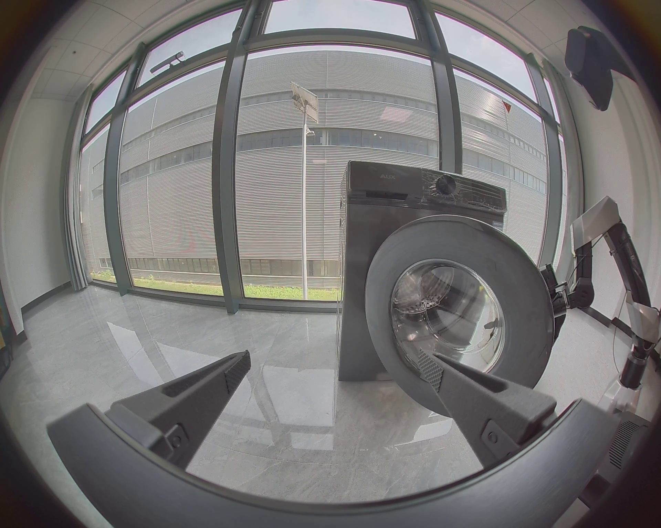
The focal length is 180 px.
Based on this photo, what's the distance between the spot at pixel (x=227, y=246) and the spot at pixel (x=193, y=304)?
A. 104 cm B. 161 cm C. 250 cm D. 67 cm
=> D
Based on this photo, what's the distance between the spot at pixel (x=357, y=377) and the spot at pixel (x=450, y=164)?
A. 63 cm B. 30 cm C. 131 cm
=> C
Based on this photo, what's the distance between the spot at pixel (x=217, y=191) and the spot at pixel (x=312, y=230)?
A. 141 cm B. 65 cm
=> B
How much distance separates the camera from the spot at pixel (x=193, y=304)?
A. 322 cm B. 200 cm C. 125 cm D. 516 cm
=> C
